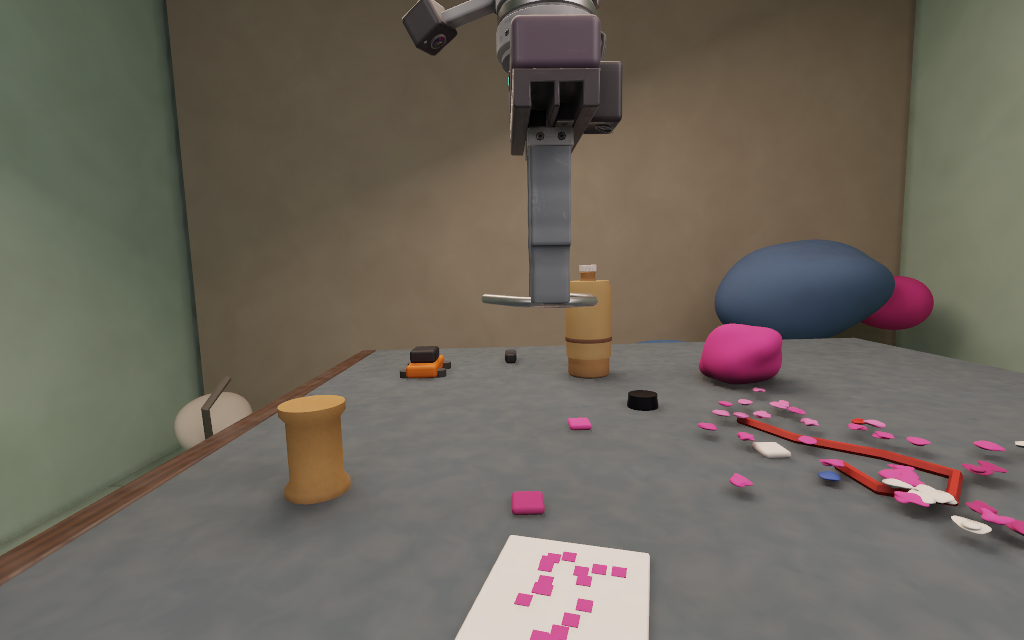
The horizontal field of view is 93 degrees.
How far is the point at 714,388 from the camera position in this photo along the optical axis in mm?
1082

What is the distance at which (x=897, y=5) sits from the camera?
8.970 feet

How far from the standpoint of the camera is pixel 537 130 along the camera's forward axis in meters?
0.29

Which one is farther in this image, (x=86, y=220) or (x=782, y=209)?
(x=782, y=209)

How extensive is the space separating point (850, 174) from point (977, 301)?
92.7cm

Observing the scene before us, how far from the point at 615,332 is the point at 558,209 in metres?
2.70

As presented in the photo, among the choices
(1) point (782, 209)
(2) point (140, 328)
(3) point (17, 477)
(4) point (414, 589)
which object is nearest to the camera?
(4) point (414, 589)

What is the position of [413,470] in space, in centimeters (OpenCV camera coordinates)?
(-13.8, 21.1, 68.4)

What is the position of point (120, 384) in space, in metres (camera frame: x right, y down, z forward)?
(-1.958, 0.323, 2.435)

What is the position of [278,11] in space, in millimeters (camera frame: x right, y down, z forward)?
(-1309, -1730, 2729)

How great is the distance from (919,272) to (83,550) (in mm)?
3592

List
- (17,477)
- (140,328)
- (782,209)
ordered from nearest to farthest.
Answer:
(17,477) → (140,328) → (782,209)

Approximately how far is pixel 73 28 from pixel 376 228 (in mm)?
1578

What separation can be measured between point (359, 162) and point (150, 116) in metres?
1.14

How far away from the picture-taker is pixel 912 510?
0.54 meters

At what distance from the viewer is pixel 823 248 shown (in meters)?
2.36

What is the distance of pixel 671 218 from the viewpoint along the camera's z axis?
2859mm

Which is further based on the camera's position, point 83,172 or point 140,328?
point 140,328

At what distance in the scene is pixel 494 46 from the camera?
2.75 m

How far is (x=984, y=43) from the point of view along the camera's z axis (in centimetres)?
234.8

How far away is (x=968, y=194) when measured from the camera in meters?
2.45

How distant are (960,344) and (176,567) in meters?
3.34

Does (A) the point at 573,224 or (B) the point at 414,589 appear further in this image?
(A) the point at 573,224
